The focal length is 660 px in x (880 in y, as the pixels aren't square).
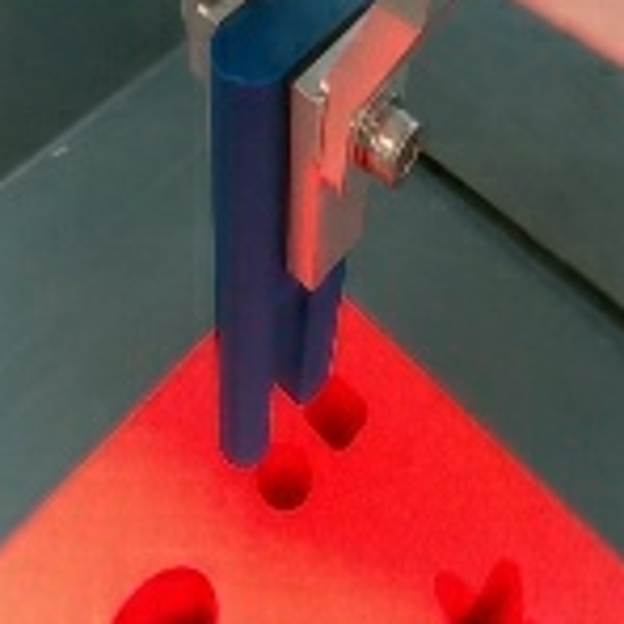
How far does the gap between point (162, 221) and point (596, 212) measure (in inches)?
7.84

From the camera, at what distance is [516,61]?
320 millimetres

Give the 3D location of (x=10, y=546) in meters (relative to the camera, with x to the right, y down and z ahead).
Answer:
(-0.089, 0.052, 0.185)

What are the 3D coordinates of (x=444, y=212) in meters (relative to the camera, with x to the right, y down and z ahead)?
(0.065, -0.037, 0.335)

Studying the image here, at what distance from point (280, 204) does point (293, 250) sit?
0.010 meters

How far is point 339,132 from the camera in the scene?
11.5cm

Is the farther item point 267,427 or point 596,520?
point 596,520

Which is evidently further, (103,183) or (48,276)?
(103,183)

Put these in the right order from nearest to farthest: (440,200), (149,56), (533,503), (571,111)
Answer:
(533,503) → (571,111) → (440,200) → (149,56)

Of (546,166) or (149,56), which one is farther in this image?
(149,56)

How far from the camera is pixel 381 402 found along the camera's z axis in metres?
0.221

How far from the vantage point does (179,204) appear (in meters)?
0.322

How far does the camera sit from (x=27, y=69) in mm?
309

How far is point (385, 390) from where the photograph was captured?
0.224m

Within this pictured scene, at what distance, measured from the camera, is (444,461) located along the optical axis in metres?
0.213

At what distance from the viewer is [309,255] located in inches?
5.36

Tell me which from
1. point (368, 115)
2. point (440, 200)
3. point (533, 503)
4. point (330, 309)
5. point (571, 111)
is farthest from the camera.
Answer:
point (440, 200)

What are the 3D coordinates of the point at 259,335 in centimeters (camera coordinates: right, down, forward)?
(-1.2, 0.4, 15.3)

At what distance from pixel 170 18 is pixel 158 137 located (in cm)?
6.0

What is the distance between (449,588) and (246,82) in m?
0.135

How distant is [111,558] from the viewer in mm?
187

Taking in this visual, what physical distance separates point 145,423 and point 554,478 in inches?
6.43
